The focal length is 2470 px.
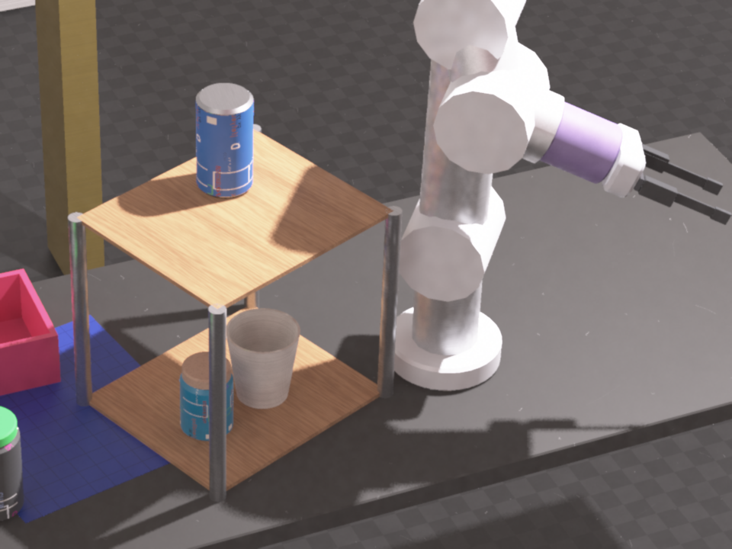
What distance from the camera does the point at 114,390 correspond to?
301.1cm

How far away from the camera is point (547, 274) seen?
324.6 centimetres

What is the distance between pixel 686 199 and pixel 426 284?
1.126 ft

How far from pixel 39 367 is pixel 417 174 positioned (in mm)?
1961

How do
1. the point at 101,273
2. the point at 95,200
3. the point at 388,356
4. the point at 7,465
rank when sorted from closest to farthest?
1. the point at 7,465
2. the point at 388,356
3. the point at 101,273
4. the point at 95,200

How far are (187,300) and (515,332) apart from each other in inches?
16.61

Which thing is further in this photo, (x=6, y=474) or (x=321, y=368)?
(x=321, y=368)

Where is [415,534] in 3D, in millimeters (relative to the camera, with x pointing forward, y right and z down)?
(4026, 81, 424)

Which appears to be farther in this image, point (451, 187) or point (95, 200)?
point (95, 200)

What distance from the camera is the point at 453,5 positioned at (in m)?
2.734

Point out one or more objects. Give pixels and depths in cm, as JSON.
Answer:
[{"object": "can", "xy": [224, 140], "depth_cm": 282.9}]

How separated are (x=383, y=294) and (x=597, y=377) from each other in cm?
31.7

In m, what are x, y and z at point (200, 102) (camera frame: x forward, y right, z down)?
(2.821, -0.188, -0.196)

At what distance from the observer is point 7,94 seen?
5.061 meters

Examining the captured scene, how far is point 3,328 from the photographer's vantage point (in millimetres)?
3107

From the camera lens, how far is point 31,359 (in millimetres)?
2992

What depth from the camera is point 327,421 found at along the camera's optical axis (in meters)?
2.977

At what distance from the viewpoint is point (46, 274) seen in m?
4.568
